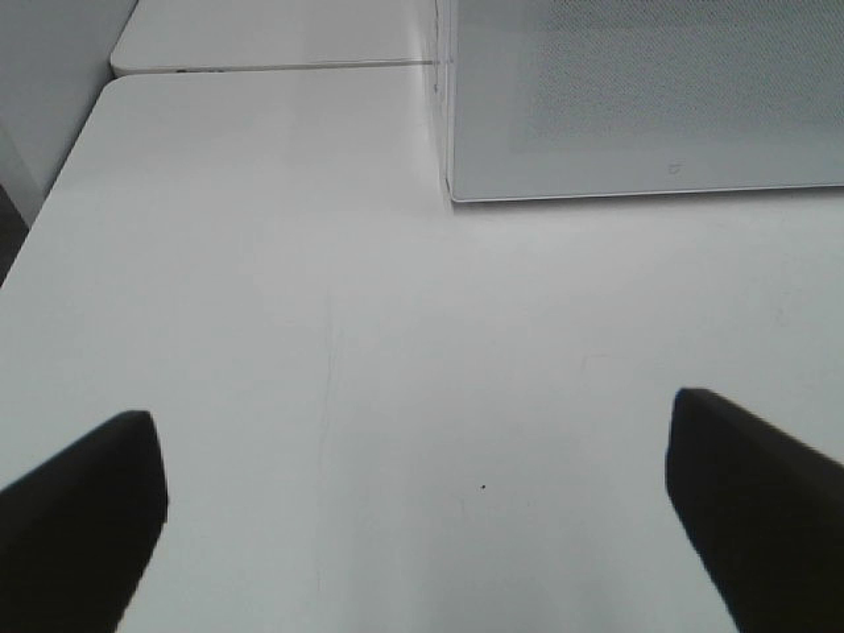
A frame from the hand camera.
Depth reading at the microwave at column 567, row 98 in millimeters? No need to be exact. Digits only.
456

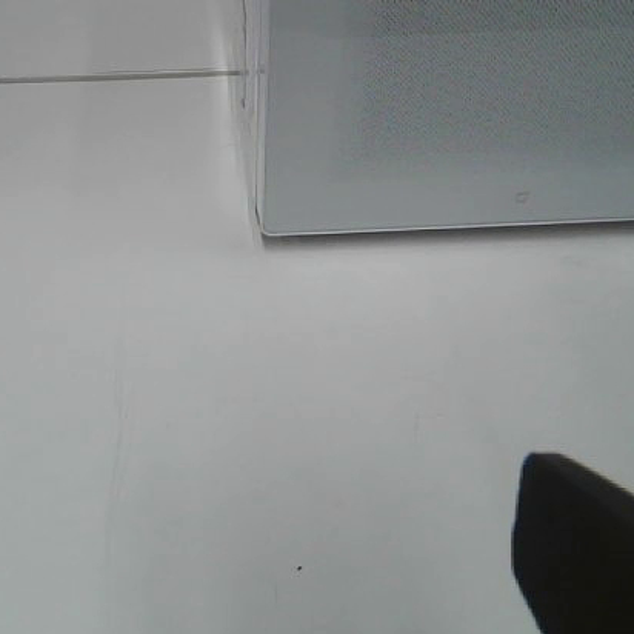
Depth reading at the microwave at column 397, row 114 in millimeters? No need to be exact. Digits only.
456

